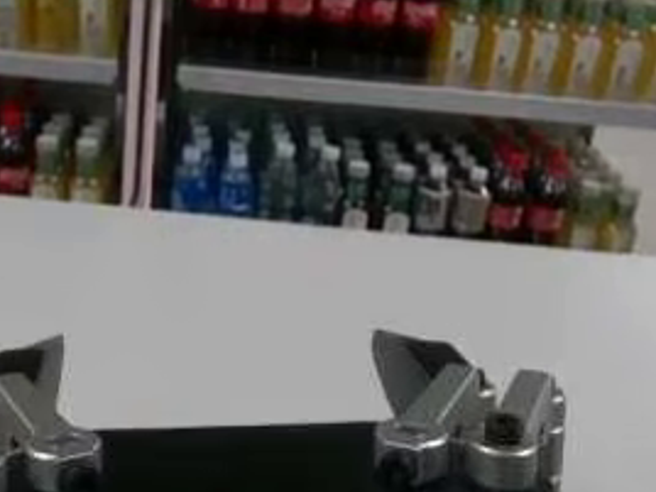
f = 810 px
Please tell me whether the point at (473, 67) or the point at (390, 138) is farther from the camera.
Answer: the point at (390, 138)
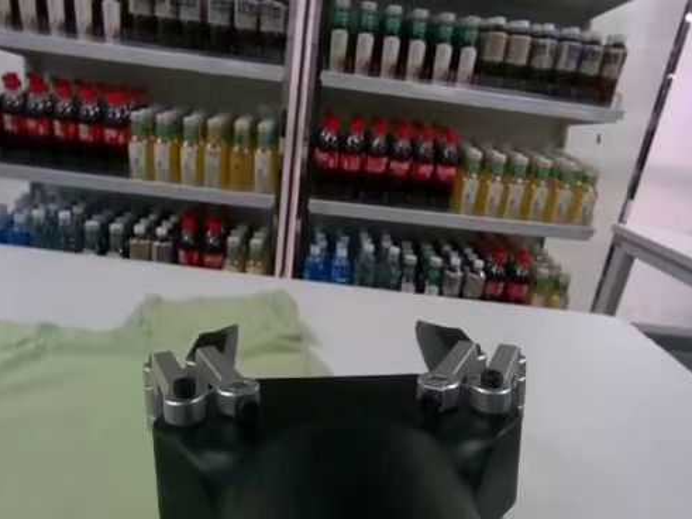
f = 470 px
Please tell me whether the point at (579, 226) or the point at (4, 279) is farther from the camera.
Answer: the point at (579, 226)
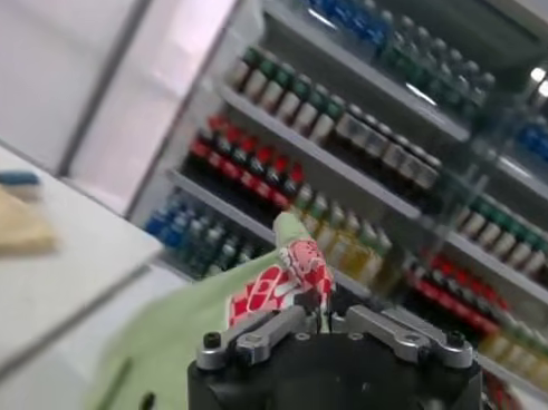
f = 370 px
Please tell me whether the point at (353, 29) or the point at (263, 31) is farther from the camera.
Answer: the point at (263, 31)
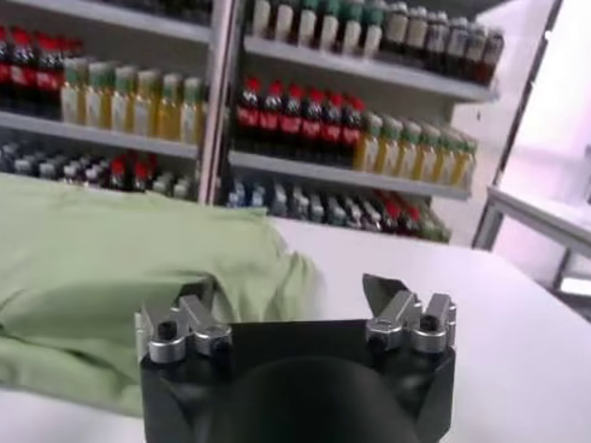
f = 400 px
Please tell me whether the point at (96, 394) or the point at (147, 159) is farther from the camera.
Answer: the point at (147, 159)
